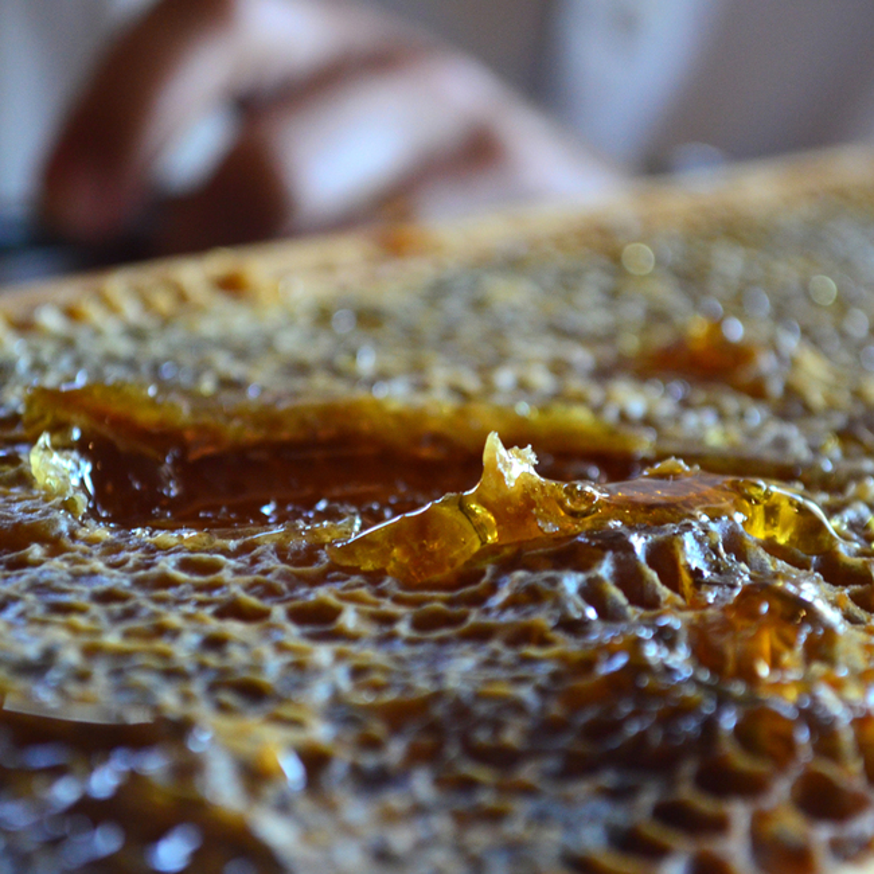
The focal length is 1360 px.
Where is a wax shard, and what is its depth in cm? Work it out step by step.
Position in the image: (574, 512)
Edges: (328, 549), (808, 500)
Apparent span = sqrt((808 - 328)**2 + (549 - 500)**2) = 482 px
Real span ~ 3.9 cm
Distance = focal length * real span / apparent span = 1360 * 3.9 / 482 = 11.0 cm
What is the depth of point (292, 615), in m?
0.104
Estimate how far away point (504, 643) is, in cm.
10.2
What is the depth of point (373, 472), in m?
0.123
